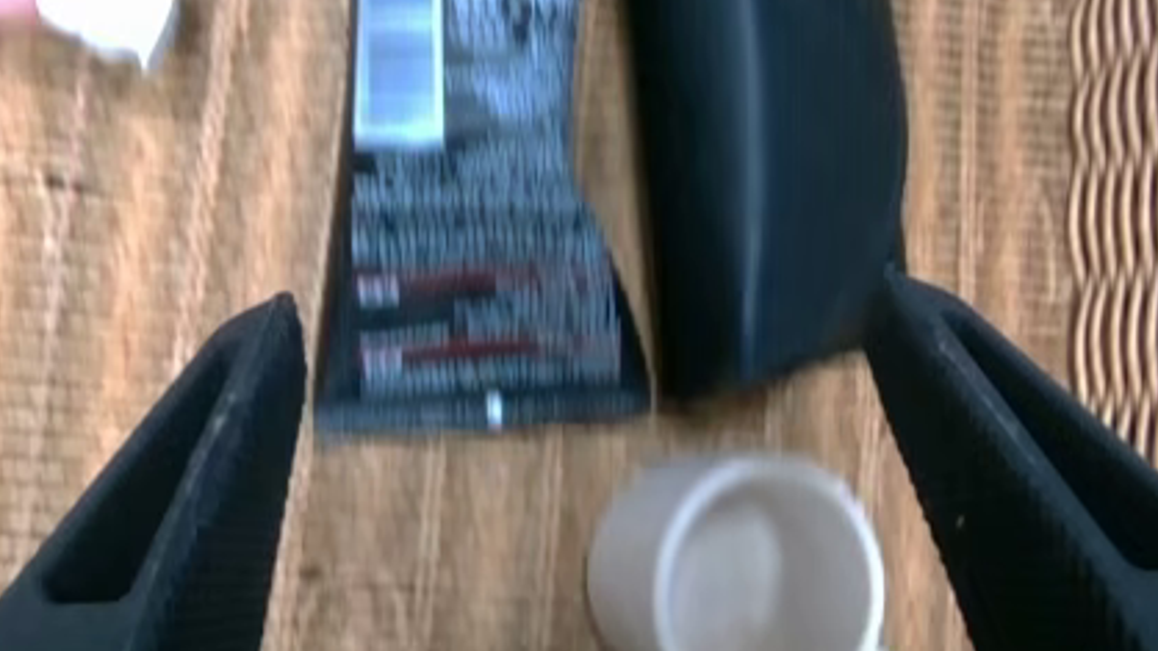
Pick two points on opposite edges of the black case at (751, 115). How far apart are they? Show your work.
Real span ~ 6.3 cm
Endpoints: (641, 125), (903, 102)
Span in the image = sqrt((903 - 641)**2 + (125 - 102)**2) = 263 px
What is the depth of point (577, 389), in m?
0.206
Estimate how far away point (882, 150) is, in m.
0.207
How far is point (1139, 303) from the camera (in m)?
0.236
